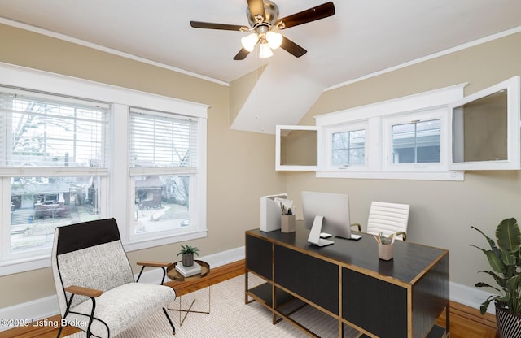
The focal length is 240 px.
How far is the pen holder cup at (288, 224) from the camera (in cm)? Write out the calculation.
Edges: (288, 215), (288, 233)
Physical span ≈ 18.0 cm
Span in pixels = 233 - 215 = 18 px
Distance from the camera = focal length · physical span / span in pixels = 240 · 18.0 / 18 = 240.0 cm
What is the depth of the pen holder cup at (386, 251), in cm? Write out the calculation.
Edges: (386, 243), (386, 261)
Physical span ≈ 12.0 cm
Span in pixels = 261 - 243 = 18 px
Distance from the camera = focal length · physical span / span in pixels = 240 · 12.0 / 18 = 160.0 cm
